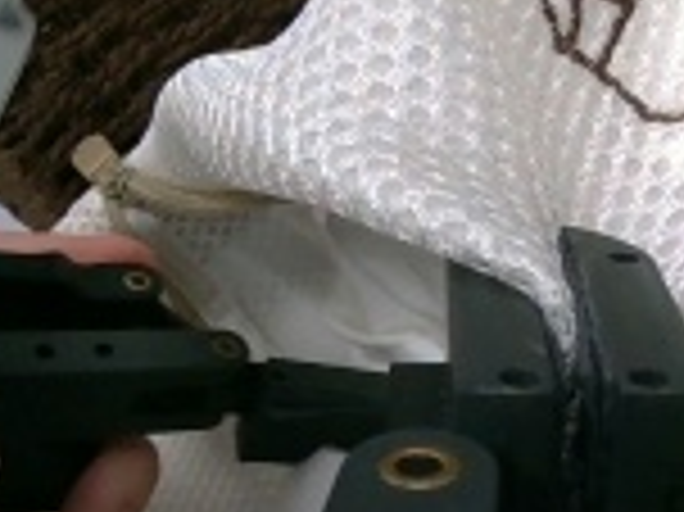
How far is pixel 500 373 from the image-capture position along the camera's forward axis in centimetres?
8.2

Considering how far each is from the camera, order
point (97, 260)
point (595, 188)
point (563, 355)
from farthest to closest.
point (97, 260)
point (595, 188)
point (563, 355)

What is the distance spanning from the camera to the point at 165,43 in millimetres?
261

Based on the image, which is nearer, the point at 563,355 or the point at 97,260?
the point at 563,355

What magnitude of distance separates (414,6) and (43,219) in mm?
168

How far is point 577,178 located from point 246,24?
0.149 metres

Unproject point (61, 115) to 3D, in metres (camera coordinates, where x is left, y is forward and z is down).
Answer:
(0.068, 0.253, -0.035)

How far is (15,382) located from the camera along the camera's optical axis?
0.548ft

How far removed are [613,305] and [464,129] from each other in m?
0.039

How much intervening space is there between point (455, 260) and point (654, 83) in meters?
0.077

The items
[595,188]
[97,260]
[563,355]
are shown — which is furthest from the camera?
[97,260]

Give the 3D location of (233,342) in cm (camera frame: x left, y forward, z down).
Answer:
(1.9, 17.9, 1.5)

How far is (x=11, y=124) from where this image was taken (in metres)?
0.246

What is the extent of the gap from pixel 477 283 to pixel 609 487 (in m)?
0.028

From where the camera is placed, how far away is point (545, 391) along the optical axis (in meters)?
0.079

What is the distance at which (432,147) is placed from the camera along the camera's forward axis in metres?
0.117

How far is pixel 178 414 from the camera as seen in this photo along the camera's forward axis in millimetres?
176

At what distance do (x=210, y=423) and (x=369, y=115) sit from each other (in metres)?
0.078

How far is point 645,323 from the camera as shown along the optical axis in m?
0.085

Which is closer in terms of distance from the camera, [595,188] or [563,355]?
[563,355]

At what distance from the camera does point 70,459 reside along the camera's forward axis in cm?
18.3

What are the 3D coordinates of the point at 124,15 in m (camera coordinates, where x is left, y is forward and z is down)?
(0.053, 0.253, -0.059)
